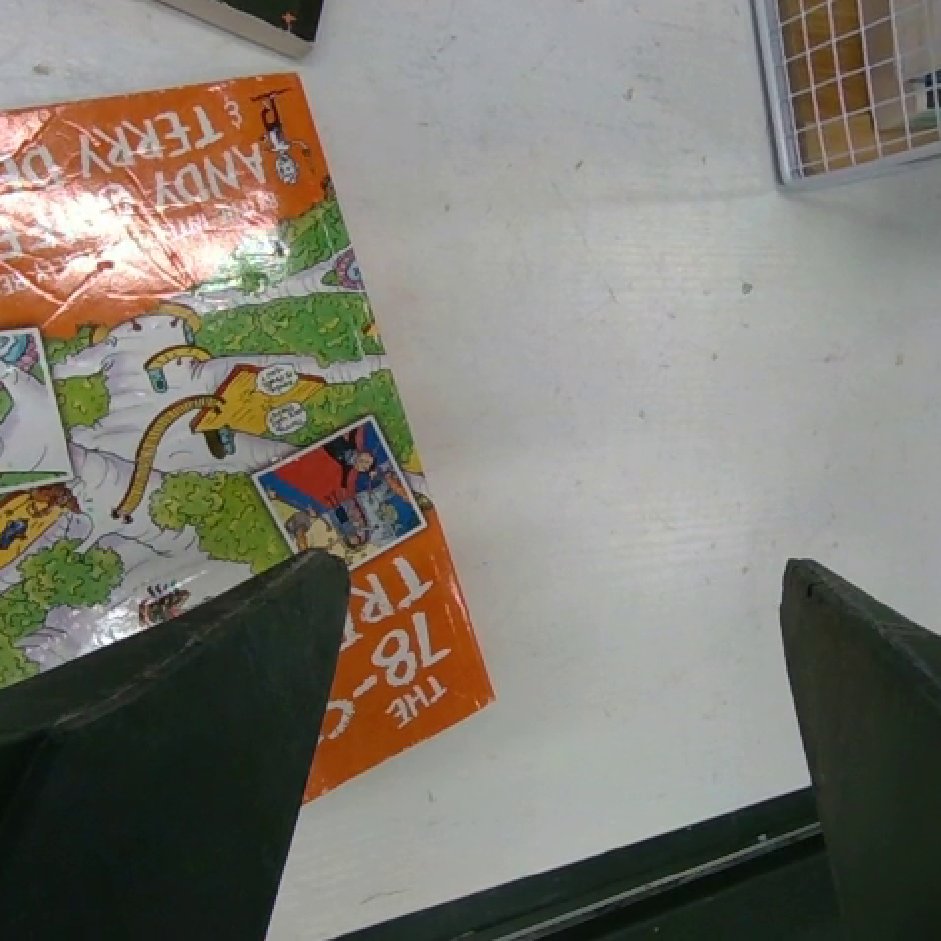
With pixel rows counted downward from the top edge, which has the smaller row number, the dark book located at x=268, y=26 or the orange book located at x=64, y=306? the dark book
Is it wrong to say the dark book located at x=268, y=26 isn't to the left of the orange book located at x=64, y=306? no
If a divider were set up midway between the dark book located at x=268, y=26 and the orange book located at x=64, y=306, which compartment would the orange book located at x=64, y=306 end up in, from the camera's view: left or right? left
